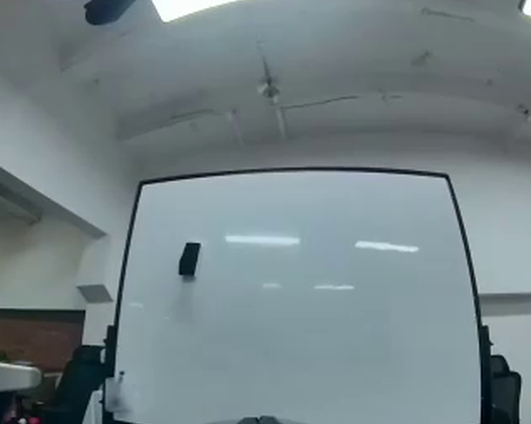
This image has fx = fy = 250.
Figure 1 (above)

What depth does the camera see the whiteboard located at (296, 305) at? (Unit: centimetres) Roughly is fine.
65 cm
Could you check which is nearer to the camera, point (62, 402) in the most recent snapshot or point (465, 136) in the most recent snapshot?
point (62, 402) in the most recent snapshot
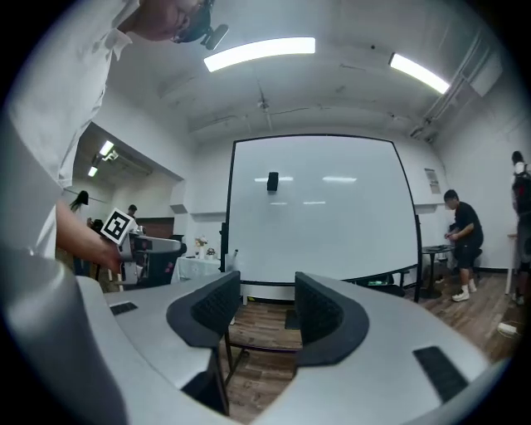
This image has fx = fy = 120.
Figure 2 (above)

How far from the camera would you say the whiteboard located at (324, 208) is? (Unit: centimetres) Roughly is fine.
63 cm
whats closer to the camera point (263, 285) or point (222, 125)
point (263, 285)
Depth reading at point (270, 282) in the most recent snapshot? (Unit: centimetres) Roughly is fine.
59 cm
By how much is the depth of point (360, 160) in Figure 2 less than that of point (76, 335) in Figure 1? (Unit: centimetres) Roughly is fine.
139 cm
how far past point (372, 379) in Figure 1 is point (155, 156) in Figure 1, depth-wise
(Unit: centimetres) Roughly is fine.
235 cm
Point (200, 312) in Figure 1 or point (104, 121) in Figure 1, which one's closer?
point (200, 312) in Figure 1
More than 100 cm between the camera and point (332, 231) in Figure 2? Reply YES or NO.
NO
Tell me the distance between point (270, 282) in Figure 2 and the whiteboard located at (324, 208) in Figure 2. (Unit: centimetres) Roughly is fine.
48 cm
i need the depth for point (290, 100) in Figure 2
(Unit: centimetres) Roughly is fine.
176 cm
